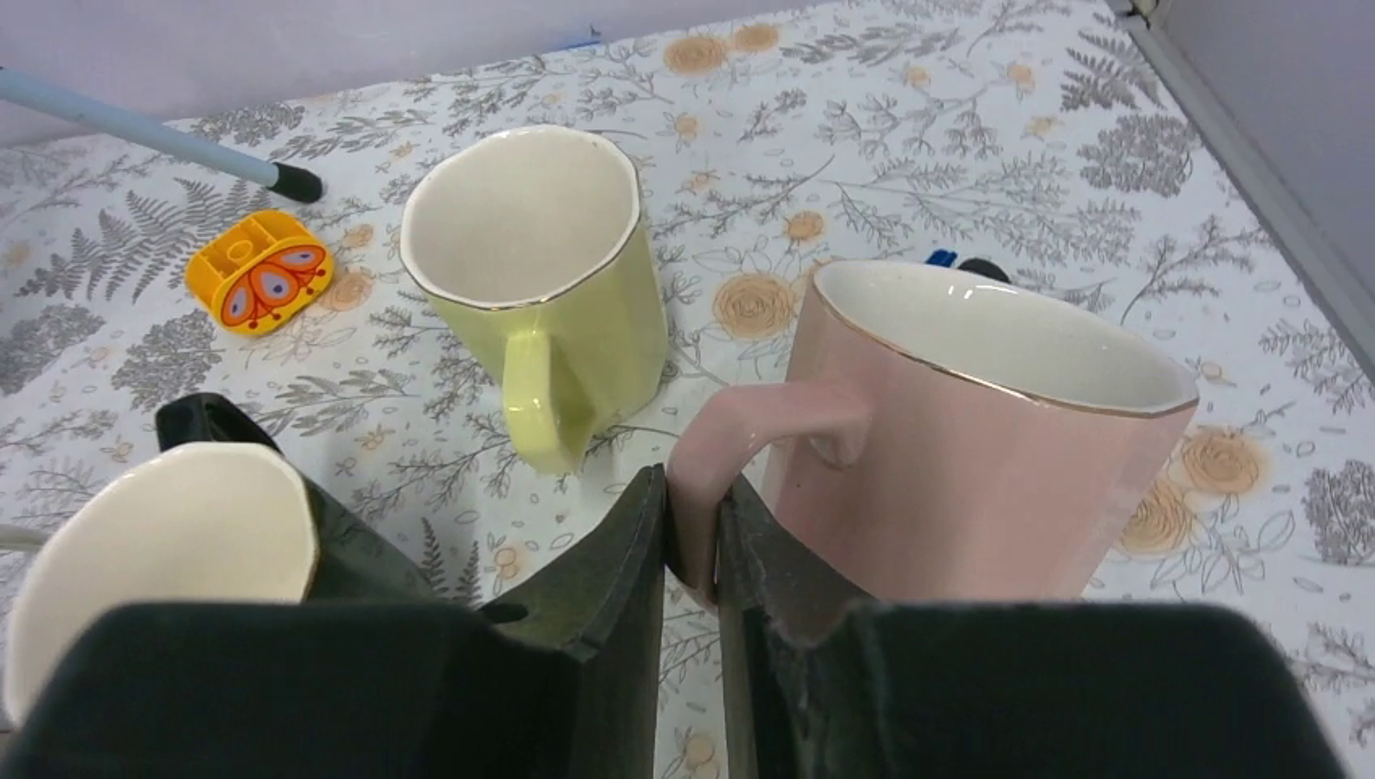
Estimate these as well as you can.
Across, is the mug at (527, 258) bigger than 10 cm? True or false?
false

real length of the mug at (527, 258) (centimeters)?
11.8 cm

